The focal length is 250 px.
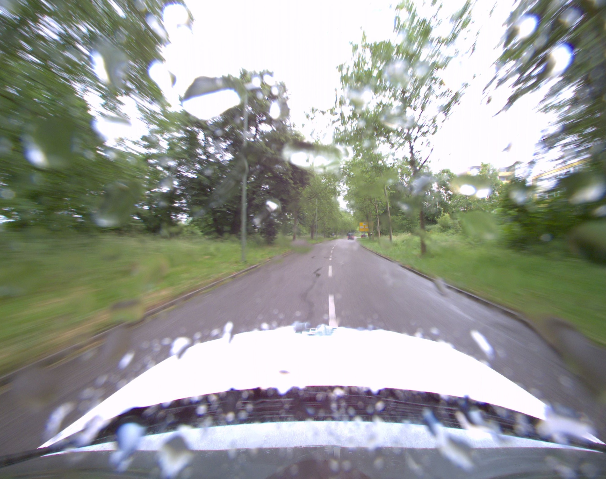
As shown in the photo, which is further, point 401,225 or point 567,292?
point 401,225

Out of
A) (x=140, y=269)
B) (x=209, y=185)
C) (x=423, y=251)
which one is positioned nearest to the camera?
(x=140, y=269)

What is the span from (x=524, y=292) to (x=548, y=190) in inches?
296

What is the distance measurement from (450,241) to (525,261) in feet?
22.4

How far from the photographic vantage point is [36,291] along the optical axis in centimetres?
544

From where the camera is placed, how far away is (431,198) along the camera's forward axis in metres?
41.3

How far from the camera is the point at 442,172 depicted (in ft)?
136

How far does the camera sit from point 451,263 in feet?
33.2

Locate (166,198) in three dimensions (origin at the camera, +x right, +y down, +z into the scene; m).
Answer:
(-12.73, -3.79, 23.80)

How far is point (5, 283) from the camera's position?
5236 millimetres

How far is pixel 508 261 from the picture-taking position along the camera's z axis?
9.11m

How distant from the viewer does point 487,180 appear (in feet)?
139

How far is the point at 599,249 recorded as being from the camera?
8.60 m

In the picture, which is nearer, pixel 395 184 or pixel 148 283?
pixel 148 283

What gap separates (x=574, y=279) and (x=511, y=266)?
2433 mm

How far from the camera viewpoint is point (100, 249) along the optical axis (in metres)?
9.39

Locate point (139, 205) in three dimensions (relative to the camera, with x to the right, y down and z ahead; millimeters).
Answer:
(-20371, -4188, 31967)

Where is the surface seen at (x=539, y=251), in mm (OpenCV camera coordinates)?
(8288, 417, 8495)

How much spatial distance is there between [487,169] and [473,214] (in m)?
28.2

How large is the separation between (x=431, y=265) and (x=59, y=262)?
11894 millimetres

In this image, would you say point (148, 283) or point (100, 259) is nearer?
point (148, 283)

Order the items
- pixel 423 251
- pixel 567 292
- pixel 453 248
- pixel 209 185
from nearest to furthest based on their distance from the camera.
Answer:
1. pixel 567 292
2. pixel 453 248
3. pixel 423 251
4. pixel 209 185

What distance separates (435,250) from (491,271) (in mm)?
6031
